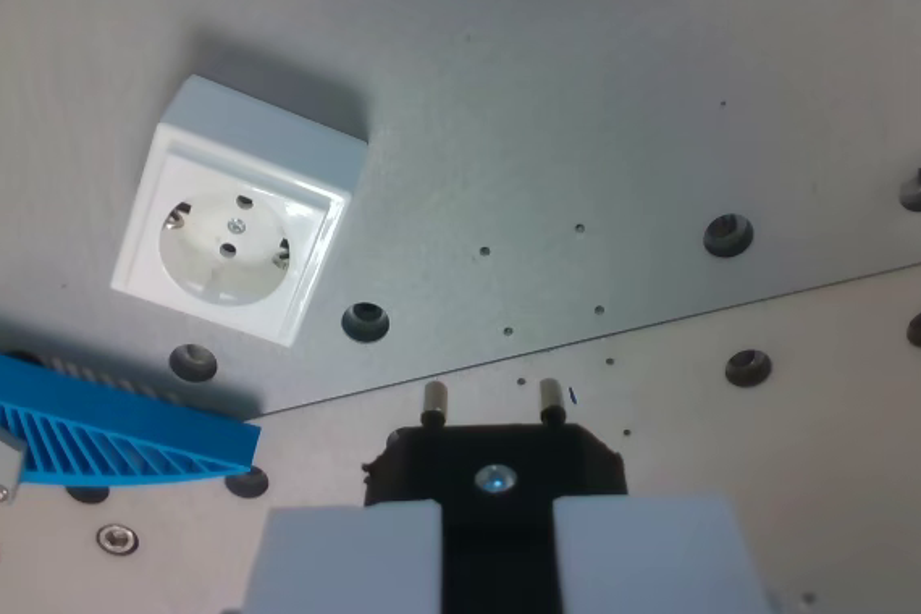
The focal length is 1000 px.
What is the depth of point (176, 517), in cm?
41.5
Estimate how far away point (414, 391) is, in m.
0.390
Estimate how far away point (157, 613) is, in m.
0.439
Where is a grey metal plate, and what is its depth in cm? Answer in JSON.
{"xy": [634, 54], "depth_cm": 33.1}
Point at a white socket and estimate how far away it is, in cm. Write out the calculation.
Position in the image: (246, 191)
Edge pixels: (195, 315), (275, 108)
Span in the image = √((275 − 195)² + (315 − 108)²) = 222 px
Real span ≈ 7.2 cm
Distance from the camera = focal length × real span / span in the image = 1000 × 7.2 / 222 = 32.4 cm
